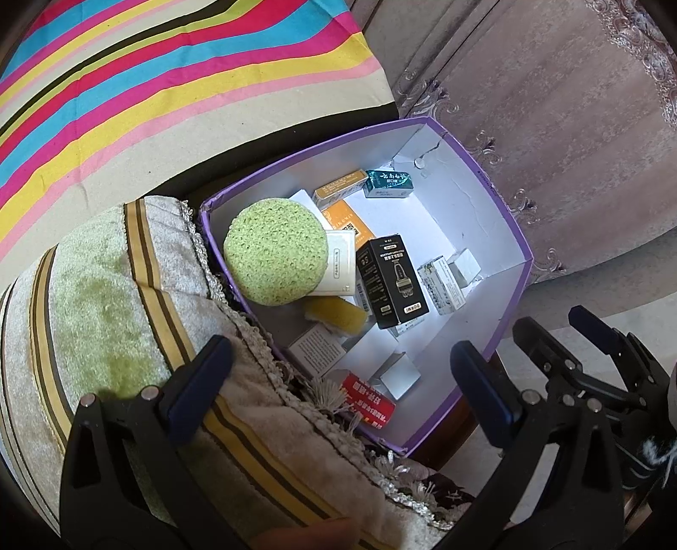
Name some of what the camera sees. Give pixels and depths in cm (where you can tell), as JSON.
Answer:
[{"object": "striped cushion", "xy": [127, 105]}, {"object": "fringed green-and-tan pillow", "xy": [105, 305]}, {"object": "purple box", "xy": [516, 296], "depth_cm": 25.4}]

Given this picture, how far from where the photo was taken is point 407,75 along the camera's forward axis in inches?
30.33

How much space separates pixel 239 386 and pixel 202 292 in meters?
0.054

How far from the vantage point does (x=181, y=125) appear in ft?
0.577

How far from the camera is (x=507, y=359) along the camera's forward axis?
82.4 centimetres

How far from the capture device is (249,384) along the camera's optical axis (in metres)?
0.097

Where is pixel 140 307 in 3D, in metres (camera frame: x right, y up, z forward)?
(-0.081, -0.014, 0.085)

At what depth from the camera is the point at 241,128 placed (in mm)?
195

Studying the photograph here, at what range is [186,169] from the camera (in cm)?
16.9

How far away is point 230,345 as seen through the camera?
9.9 cm

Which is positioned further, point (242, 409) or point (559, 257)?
point (559, 257)

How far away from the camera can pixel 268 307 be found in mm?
239

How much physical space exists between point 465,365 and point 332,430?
7.0cm

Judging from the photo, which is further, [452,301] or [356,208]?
[356,208]

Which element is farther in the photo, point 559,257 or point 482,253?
point 559,257

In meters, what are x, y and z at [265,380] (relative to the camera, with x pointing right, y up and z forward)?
(-0.032, -0.046, 0.105)

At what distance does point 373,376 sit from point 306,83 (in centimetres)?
33.0

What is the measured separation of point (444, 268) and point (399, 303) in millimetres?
127
